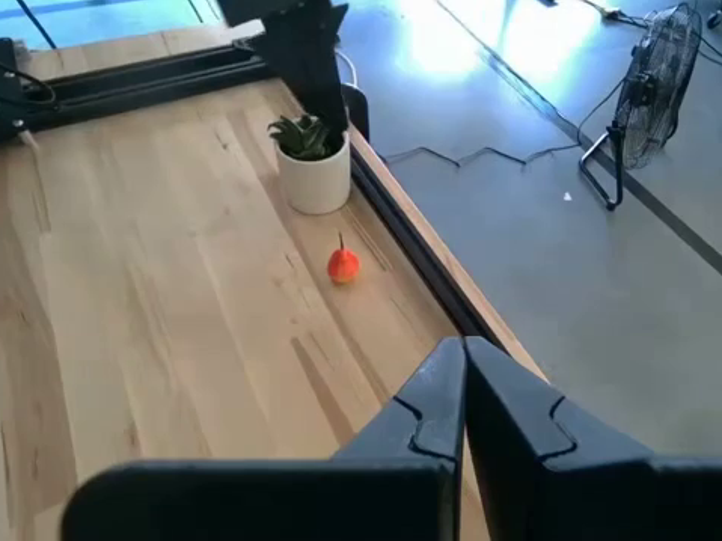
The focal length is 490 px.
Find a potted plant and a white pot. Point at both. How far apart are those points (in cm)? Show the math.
Potted plant: at (311, 148), depth ≈ 49.1 cm
White pot: at (314, 180), depth ≈ 49.3 cm
Difference across the image ≈ 3.2 cm
Depth difference = 49.3 − 49.1 = 0.2 cm
Distance = √(difference across the image² + depth difference²) = √(3.2² + 0.2²) = 3.2 cm
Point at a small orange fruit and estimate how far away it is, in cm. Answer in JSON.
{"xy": [344, 261], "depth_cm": 46.5}
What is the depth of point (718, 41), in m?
2.74
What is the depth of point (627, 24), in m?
2.77
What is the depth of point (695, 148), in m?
2.12
